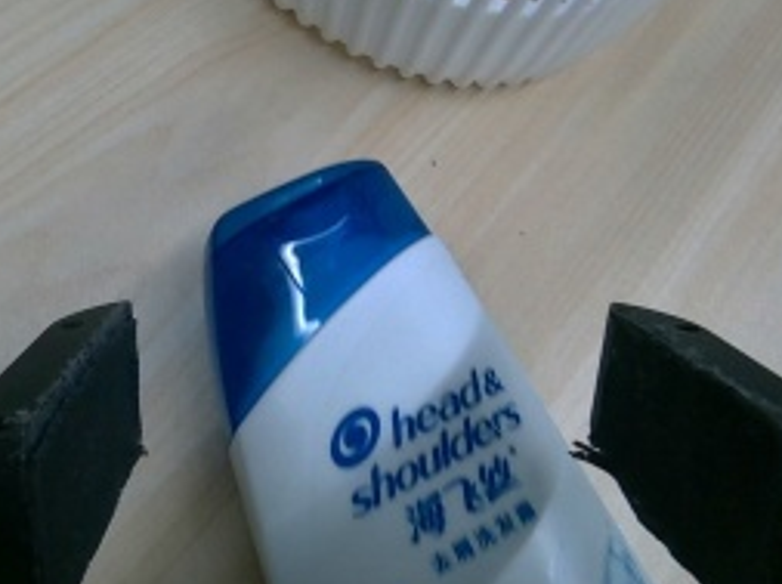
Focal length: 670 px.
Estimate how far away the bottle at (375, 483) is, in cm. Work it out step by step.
True size ~ 5.4 cm
Edge pixels: (257, 548), (536, 396)
Apparent size = sqrt((536 - 257)**2 + (548 - 396)**2) = 318 px
Depth = focal length * true size / apparent size = 670 * 5.4 / 318 = 11.4 cm
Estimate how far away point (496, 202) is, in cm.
16.8
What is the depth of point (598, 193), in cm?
17.4
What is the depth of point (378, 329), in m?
0.114
